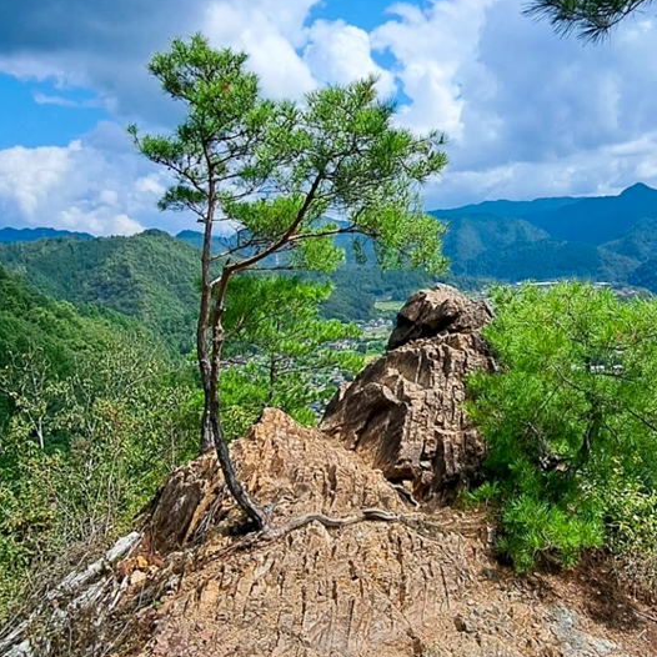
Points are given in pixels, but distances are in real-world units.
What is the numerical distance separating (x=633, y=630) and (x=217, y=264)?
4784 millimetres

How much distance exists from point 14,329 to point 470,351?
4073 centimetres

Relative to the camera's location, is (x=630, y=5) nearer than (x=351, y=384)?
Yes

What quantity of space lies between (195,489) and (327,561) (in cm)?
161

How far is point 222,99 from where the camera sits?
509cm

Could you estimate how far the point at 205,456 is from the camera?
5.95 metres

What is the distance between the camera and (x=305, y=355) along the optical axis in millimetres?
11201

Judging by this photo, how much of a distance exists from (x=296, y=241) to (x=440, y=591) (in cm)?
318

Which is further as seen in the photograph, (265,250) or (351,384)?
(351,384)

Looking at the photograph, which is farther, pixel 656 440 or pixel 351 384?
pixel 351 384

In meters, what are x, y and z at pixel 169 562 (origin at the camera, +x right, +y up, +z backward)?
(-1.29, -1.96, -4.97)

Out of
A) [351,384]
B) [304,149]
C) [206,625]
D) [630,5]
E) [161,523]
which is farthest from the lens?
[351,384]

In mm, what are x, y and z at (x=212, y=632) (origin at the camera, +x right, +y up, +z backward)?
(-752, -2072, -3989)

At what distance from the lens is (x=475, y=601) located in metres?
4.25

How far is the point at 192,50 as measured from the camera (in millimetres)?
5132

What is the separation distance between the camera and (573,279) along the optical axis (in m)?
5.93

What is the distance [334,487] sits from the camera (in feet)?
18.3

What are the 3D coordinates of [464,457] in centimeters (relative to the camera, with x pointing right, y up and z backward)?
(146, -137, -589)

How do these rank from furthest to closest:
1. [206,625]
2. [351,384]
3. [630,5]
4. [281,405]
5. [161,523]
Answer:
[281,405] > [351,384] > [161,523] > [206,625] > [630,5]

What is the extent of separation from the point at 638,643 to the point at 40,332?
44348mm

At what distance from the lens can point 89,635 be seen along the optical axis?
3956mm

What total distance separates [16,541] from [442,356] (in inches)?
339

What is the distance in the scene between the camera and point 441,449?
19.6ft
